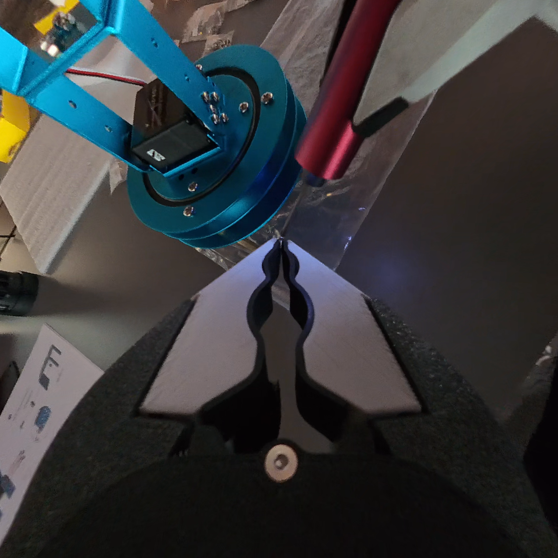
larger camera distance the dark table at pixel (487, 223) or the spot at pixel (11, 486)	spot at pixel (11, 486)
the dark table at pixel (487, 223) → the screwdriver at pixel (337, 71) length (centimeters)	12.6
the screwdriver at pixel (337, 71)/the spot at pixel (383, 149) farther from lens	spot at pixel (383, 149)
estimated depth of the spot at pixel (343, 307) (centimeters)	9.2
distance camera to the spot at pixel (73, 109) (centimeters)	13.8
